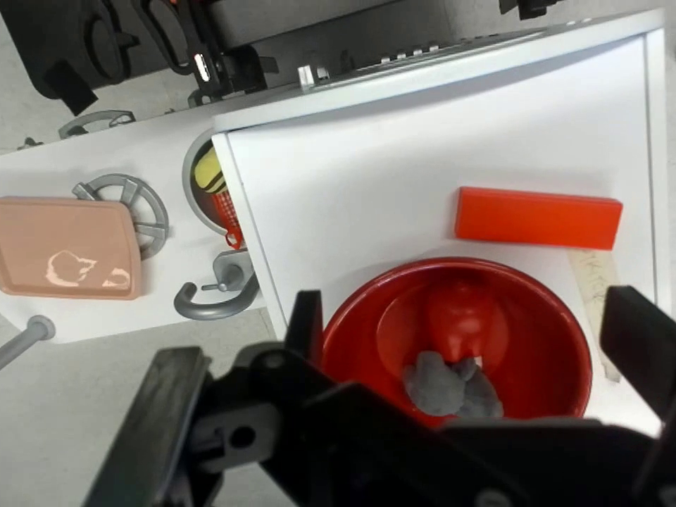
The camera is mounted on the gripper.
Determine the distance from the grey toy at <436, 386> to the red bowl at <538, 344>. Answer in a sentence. It comes to 2.7 inches.
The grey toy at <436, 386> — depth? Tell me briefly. About 12.2 inches from the camera.
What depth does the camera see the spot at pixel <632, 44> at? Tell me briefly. Estimated at 10.3 inches.
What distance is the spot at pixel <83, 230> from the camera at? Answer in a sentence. The spot at pixel <83, 230> sits about 29.1 inches away.
